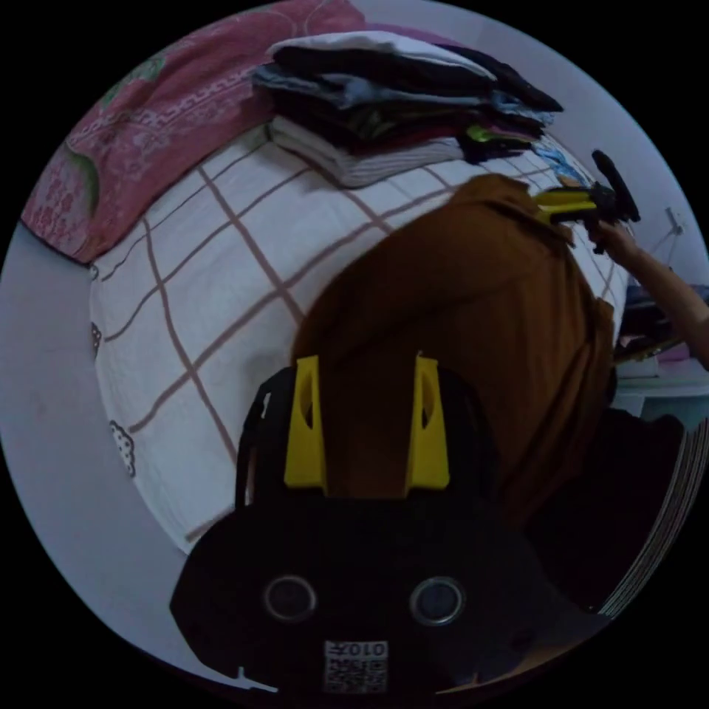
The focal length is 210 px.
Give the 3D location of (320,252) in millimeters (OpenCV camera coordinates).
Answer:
(-50, -156, 268)

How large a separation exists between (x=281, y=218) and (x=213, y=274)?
139mm

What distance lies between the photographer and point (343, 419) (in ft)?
0.788

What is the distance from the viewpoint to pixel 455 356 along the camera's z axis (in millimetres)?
246

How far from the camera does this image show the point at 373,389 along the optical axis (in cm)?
24.2

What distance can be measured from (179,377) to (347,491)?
0.292 metres

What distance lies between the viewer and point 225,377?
0.246 metres

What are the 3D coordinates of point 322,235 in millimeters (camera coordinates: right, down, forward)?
(-50, -189, 271)

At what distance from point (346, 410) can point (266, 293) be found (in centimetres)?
19.0

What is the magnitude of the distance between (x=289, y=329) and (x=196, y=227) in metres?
0.301

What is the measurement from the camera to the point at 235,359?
9.82 inches

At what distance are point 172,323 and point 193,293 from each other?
6.0 centimetres

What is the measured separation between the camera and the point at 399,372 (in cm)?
24.3

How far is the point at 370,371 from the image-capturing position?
9.57 inches

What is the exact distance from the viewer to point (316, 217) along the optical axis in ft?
0.897

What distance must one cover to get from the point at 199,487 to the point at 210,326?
0.241 metres

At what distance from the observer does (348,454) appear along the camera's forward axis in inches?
9.45

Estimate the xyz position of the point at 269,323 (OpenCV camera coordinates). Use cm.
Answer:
(-11.3, -5.1, 25.6)
